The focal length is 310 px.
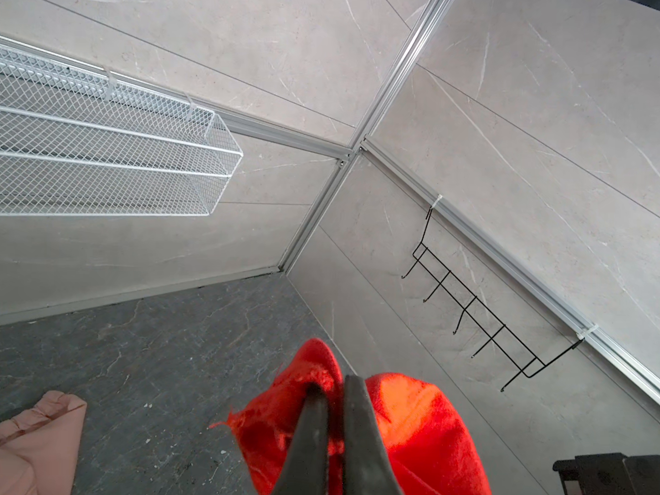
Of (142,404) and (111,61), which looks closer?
(111,61)

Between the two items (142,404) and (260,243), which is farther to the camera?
(260,243)

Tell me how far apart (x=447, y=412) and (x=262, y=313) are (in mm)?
758

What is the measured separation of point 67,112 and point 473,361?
2.788 ft

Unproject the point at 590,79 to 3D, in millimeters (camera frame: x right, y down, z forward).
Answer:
(489, -294, 540)

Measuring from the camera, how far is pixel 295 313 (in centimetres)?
90.6

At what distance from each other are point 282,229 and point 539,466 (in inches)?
31.31

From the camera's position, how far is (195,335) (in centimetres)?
69.2

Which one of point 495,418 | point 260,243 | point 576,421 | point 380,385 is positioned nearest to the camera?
point 380,385

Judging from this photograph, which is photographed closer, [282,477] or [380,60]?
[282,477]

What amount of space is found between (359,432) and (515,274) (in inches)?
26.42

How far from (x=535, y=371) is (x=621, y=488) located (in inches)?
21.78

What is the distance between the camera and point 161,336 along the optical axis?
64.9cm

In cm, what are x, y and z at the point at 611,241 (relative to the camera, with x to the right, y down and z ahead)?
(51.6, -1.1, 54.8)

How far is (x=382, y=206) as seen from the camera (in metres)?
0.828

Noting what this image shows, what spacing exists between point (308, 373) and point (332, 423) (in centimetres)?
1.6

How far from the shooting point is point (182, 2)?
398 millimetres

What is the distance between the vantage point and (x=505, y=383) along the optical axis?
681 mm

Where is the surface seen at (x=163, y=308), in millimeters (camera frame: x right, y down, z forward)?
(-367, 124, 697)

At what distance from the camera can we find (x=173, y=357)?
0.633 metres

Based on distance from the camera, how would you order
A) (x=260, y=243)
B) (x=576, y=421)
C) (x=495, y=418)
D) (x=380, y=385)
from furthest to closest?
(x=260, y=243) → (x=495, y=418) → (x=576, y=421) → (x=380, y=385)

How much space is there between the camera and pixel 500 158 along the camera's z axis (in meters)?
0.646

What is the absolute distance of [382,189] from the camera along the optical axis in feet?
2.701
